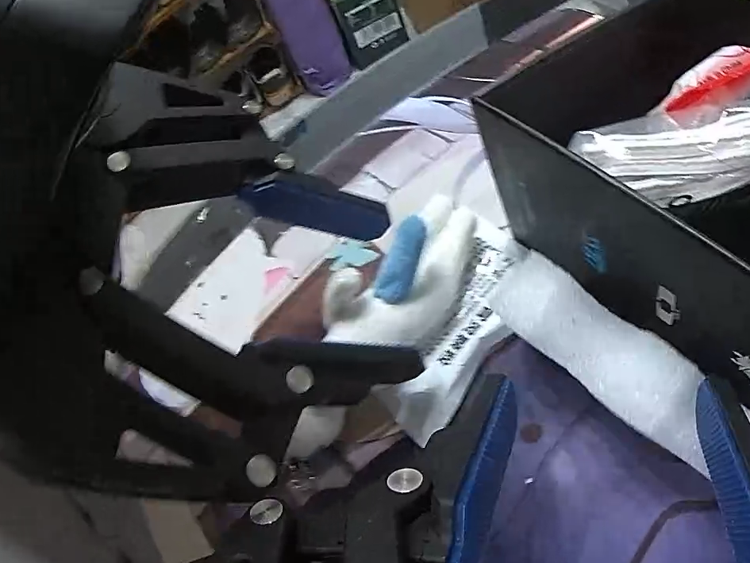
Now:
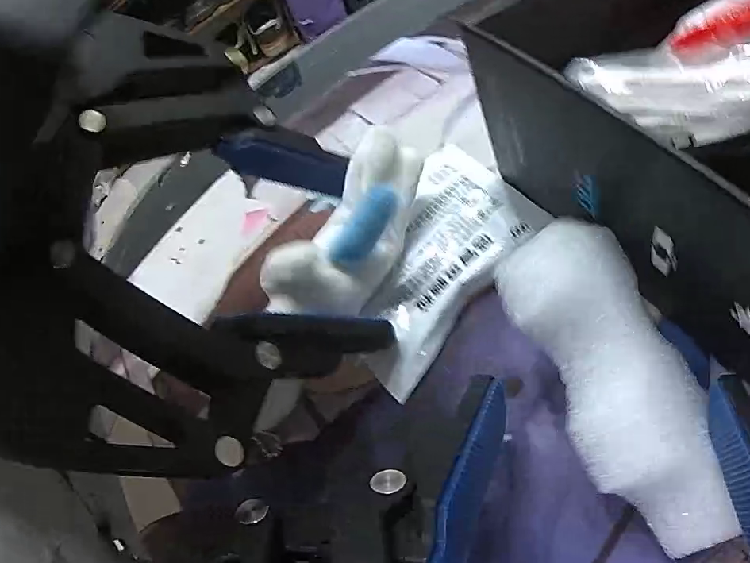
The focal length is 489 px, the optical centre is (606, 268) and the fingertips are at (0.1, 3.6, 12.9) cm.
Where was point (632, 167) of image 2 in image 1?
[635, 229]
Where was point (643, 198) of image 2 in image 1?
[646, 257]
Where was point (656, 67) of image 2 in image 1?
[654, 131]
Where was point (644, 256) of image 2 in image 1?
[649, 310]
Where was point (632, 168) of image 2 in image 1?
[635, 231]
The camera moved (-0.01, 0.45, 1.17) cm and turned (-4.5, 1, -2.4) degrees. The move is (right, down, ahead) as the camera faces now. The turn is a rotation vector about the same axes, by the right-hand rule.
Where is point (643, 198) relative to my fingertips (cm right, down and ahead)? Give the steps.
Match in image 1: (646, 257)
Lens distortion: small
With the camera's turn undone = (646, 257) rotated by (4.5, -1, 2.4) degrees = (639, 220)
Disparity in y = 220 - 198 = 22 px
Pixels from centre = 220 - 268 = -48 px
Depth = (focal length · move down - pixels from centre · move ahead) / disparity = (489 · 0.45 - (-48) · 1.17) / 22 = (220.05 - (-56.16)) / 22 = 276.21 / 22 = 12.6 cm
Right of the camera = (x - centre x) · depth / focal length = (643 - 606) · 12.6 / 489 = 1.0 cm
Down from the camera = (y - centre y) · depth / focal length = (198 - 268) · 12.6 / 489 = -1.8 cm
From the fingertips = (right, down, depth) - fingertips = (1.0, -1.8, 12.6) - (0.1, 3.6, 12.9) = (0.9, -5.4, -0.3) cm
Between the fingers? no
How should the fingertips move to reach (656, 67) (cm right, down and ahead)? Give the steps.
Match in image 1: (654, 131)
Lens distortion: too large to triangulate
Estimated depth ≈ 13.3 cm
Right of the camera ≈ 1.5 cm
Down from the camera ≈ -5.8 cm
From the fingertips = (right, down, depth) - fingertips = (1.5, -5.8, 13.3) - (0.1, 3.6, 12.9) = (1.4, -9.4, 0.4) cm
Between the fingers? no
